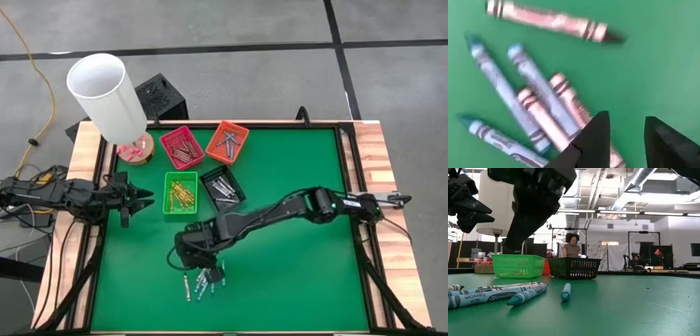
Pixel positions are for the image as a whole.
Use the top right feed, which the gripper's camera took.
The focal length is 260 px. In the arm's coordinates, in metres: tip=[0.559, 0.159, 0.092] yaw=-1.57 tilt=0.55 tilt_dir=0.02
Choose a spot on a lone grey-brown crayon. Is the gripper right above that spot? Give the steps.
Lone grey-brown crayon: at (554, 19)
Spot straight below the gripper: (626, 128)
Offset right in the image ≈ -0.046 m
Offset up in the image ≈ 0.066 m
Image right, in the arm's axes = (cos(yaw), sin(yaw)) = (cos(-1.57), sin(-1.57)) = (0.001, -1.000)
Image up, in the arm's axes = (-sin(yaw), cos(yaw)) = (1.000, 0.001)
Move = offset right * image right + offset up * image up = -0.046 * (0.001, -1.000) + 0.066 * (1.000, 0.001) = (0.066, 0.046) m
New position = tip + move = (0.559, 0.159) + (0.066, 0.046) = (0.625, 0.205) m
Distance to move = sqrt(0.066^2 + 0.046^2) = 0.080 m
Lined up (within 0.02 m)? 0.080 >= 0.02, so no
